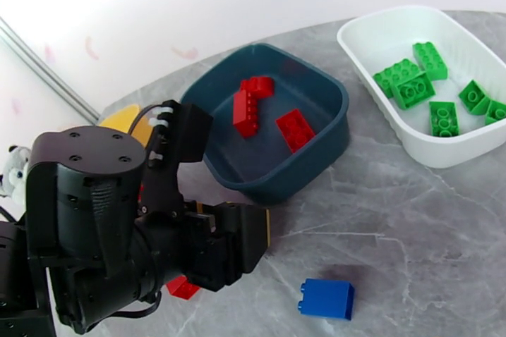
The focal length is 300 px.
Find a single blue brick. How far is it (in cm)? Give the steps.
Location: (326, 298)
Edge pixels: (324, 318), (328, 280)
Apparent size = sqrt((328 - 324)**2 + (318 - 280)**2) = 38 px
Physical size ~ 3.2 cm
Depth = focal length * physical size / apparent size = 300 * 3.2 / 38 = 25.3 cm
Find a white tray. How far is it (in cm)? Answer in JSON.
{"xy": [437, 155], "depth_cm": 24.7}
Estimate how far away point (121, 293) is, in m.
0.160
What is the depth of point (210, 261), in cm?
21.6
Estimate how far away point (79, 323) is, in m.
0.137
